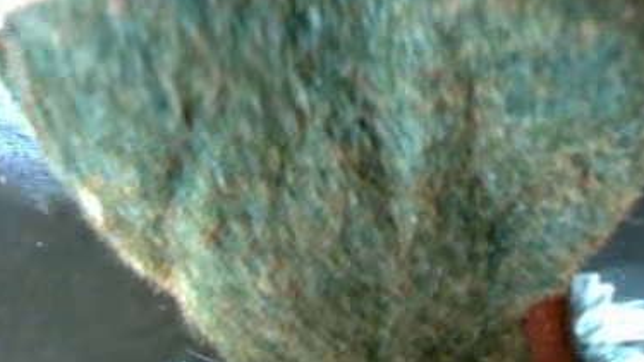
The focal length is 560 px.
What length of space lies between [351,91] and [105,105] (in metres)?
0.03

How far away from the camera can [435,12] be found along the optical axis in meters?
0.06

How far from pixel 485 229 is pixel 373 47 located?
0.03 m

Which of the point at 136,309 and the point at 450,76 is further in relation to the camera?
the point at 136,309

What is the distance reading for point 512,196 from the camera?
6.7 cm

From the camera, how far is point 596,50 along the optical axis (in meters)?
0.06

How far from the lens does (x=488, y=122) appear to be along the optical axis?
0.06m

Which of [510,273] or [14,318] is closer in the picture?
[510,273]

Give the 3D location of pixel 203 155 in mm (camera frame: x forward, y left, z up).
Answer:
(72, 14, 3)

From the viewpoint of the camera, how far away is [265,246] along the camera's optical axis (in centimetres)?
7.4

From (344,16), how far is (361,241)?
0.03 m

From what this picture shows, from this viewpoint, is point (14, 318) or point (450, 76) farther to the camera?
point (14, 318)

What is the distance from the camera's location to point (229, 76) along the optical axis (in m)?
0.07

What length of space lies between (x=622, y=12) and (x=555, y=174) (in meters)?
0.02

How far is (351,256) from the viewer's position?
72 mm

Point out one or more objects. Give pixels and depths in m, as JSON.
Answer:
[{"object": "sponge", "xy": [371, 203], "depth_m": 0.069}]

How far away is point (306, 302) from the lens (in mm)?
75

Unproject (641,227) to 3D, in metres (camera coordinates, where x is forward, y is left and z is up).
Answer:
(0.073, -0.045, -0.006)
